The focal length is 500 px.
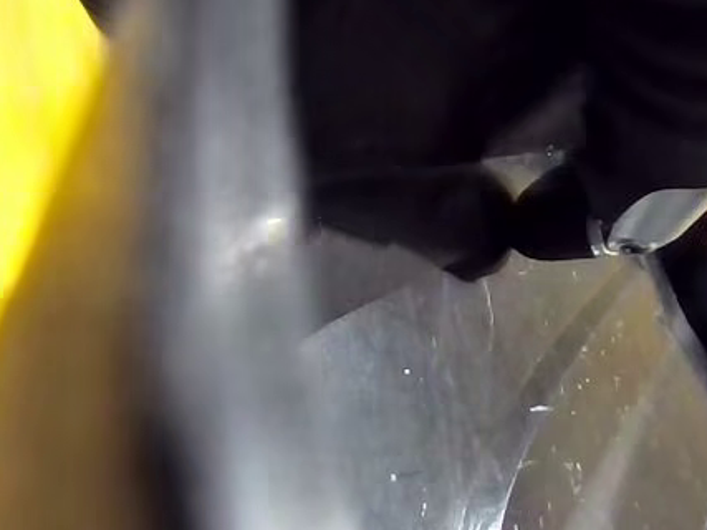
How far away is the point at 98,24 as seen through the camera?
0.093 m

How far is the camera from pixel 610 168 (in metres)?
0.107

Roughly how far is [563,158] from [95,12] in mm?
94

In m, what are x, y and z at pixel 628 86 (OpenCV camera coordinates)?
(0.051, -0.033, 0.092)

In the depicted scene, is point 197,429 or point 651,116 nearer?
point 197,429

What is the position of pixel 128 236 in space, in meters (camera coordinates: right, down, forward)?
(-0.023, -0.003, 0.053)

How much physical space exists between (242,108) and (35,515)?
0.261 feet

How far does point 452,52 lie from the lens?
0.099 m

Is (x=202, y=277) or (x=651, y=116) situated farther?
(x=651, y=116)

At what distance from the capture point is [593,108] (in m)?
0.102

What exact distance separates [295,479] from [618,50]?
3.42 inches

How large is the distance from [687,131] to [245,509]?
0.321 feet

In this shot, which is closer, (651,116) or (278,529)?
(278,529)

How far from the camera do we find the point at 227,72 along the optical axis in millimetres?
99

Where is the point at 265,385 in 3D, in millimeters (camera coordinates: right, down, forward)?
(-11, 15, 61)

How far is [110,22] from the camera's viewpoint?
0.302 feet

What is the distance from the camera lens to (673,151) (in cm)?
9.5

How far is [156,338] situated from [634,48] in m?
0.087

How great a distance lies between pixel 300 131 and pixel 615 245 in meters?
0.074

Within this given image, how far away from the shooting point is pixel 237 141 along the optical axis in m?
0.103

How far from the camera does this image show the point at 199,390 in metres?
0.050
